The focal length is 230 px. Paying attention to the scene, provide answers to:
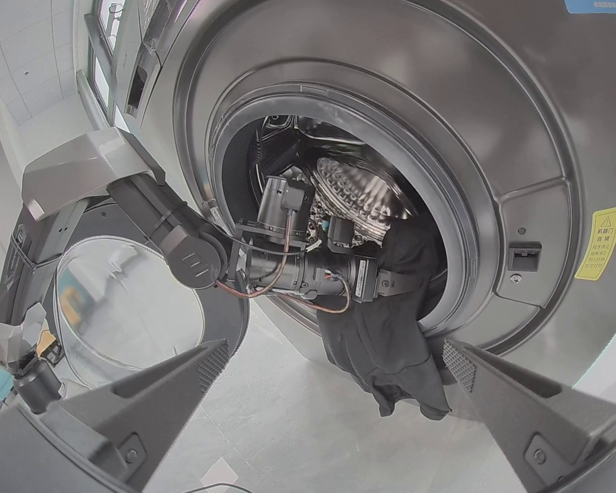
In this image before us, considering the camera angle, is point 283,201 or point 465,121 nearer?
point 465,121

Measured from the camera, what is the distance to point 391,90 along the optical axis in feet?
0.346

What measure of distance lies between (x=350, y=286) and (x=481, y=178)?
0.548 ft

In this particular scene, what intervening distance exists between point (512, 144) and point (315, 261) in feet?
0.619

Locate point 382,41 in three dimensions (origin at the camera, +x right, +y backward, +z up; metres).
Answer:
(0.036, -0.087, 0.104)

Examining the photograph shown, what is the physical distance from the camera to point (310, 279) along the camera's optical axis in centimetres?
23.1

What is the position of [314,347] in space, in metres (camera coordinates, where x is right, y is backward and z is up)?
(0.011, -0.513, -0.233)

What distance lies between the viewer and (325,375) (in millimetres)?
602

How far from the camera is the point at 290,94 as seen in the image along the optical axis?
0.454 feet

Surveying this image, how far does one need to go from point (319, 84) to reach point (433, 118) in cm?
7.4

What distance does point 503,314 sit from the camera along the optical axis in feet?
0.494

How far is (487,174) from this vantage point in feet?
0.337

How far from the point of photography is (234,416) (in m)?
0.603

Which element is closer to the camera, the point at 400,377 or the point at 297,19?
the point at 297,19

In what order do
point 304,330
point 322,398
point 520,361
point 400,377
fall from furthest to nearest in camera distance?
point 322,398 > point 304,330 > point 400,377 > point 520,361

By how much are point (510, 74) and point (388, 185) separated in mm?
411

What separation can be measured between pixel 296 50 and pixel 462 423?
0.631 m

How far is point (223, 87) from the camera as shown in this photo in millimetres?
173

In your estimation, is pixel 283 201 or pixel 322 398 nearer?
pixel 283 201

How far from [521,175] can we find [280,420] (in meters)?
0.705

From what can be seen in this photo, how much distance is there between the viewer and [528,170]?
8.4 centimetres

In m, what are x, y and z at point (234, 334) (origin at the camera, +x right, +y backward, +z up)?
(-0.144, -0.435, -0.172)

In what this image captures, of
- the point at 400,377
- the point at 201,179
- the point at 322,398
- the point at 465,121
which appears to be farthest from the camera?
the point at 322,398
